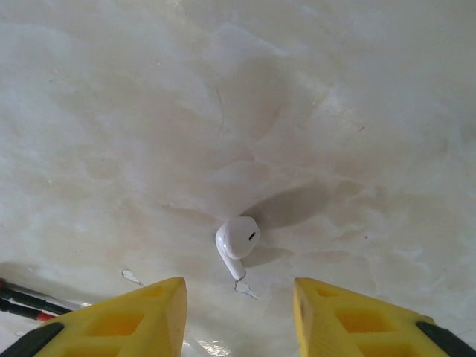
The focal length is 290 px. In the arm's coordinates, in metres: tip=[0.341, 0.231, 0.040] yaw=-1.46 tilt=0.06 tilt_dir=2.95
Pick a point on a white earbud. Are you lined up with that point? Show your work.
White earbud: at (238, 239)
Where the gripper would land: (243, 250)
Gap right in the picture ≈ -0.002 m
Gap up in the picture ≈ 0.004 m
Picture right, in the arm's axes = (cos(yaw), sin(yaw)) = (cos(-1.46), sin(-1.46)) = (0.111, -0.994)
Picture up, in the arm's axes = (-sin(yaw), cos(yaw)) = (0.994, 0.111)
Move = gap right · picture right + gap up · picture up = -0.002 · (0.111, -0.994) + 0.004 · (0.994, 0.111) = (0.004, 0.002) m
New position = tip + move = (0.341, 0.231) + (0.004, 0.002) = (0.345, 0.233) m
Distance to move = √(0.004² + 0.002²) = 0.004 m
Lined up (within 0.02 m)? 0.004 < 0.02, so yes
